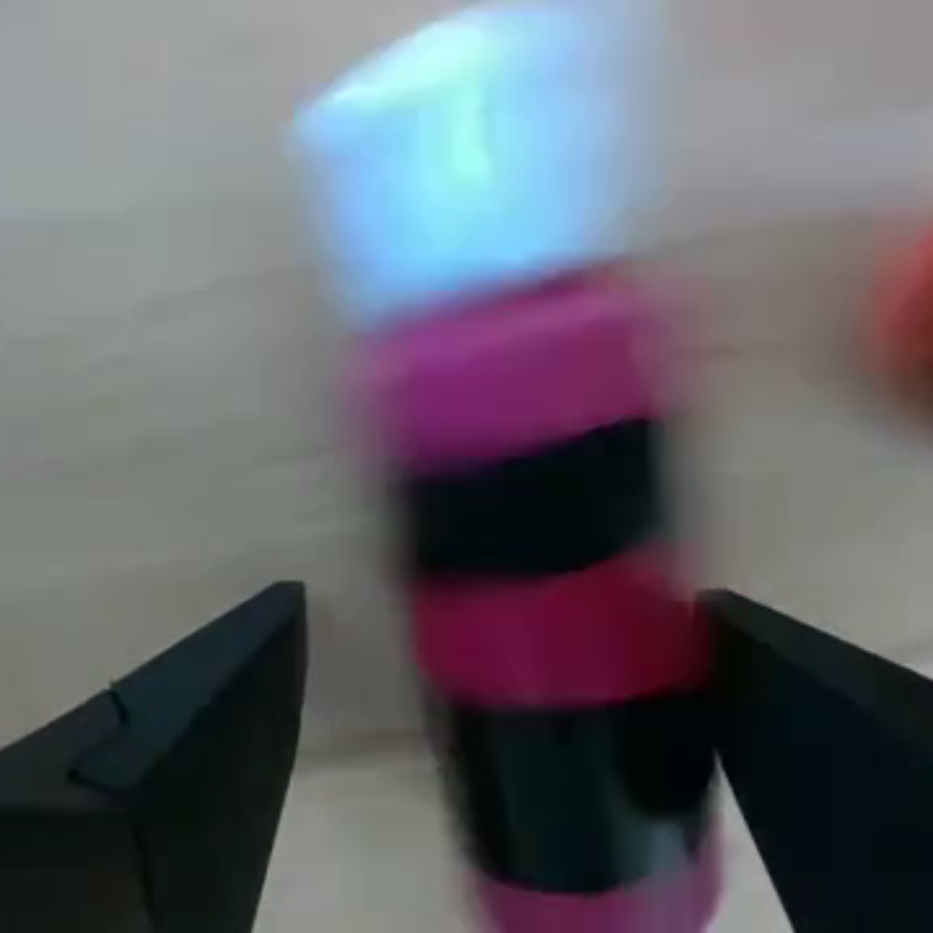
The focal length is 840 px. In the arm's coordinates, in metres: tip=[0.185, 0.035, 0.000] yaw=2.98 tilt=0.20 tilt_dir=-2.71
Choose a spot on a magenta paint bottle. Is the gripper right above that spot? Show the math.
Magenta paint bottle: pixel (478, 244)
Going straight down, the gripper lands at: (502, 620)
Gap right in the picture ≈ -0.005 m
Gap up in the picture ≈ 0.048 m
Picture right, in the arm's axes = (cos(yaw), sin(yaw)) = (cos(2.98), sin(2.98)) = (-0.987, 0.161)
Picture up, in the arm's axes = (-sin(yaw), cos(yaw)) = (-0.161, -0.987)
Move = gap right × picture right + gap up × picture up = -0.005 × (-0.987, 0.161) + 0.048 × (-0.161, -0.987) = (-0.003, -0.048) m
Target = tip + move = (0.185, 0.035) + (-0.003, -0.048) = (0.182, -0.013) m
Distance to move = √((-0.003)² + (-0.048)²) = 0.048 m
Lined up (within 0.02 m)? 0.048 ≥ 0.02, so no
